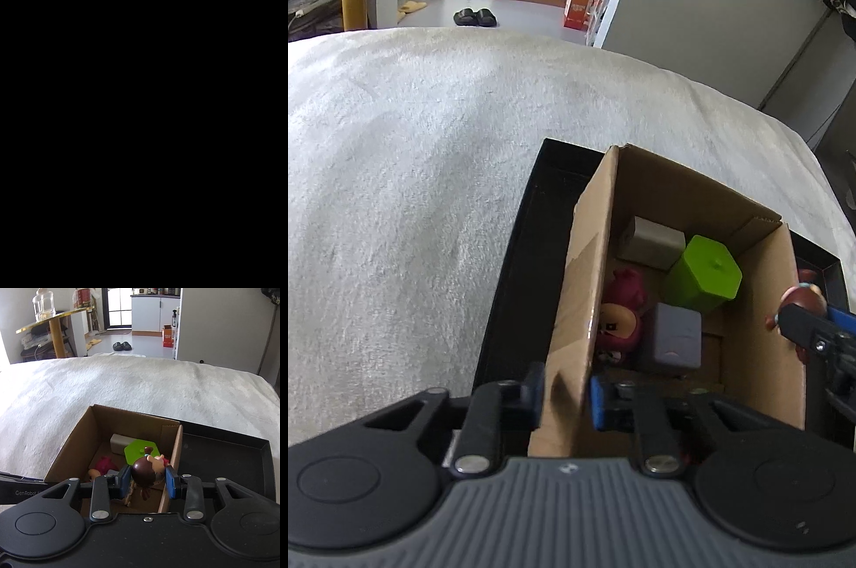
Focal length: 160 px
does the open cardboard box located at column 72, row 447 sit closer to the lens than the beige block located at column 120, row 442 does Yes.
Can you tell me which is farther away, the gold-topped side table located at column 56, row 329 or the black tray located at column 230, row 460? The gold-topped side table.
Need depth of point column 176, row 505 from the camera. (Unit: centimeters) ~24.1 centimetres.
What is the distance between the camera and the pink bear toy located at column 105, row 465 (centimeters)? ~25.3 centimetres.
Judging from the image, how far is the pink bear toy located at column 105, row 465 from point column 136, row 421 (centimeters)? ~8.8 centimetres.
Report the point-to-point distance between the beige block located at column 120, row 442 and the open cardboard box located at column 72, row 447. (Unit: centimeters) ~8.5 centimetres.
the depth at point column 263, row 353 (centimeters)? ~115.4 centimetres.
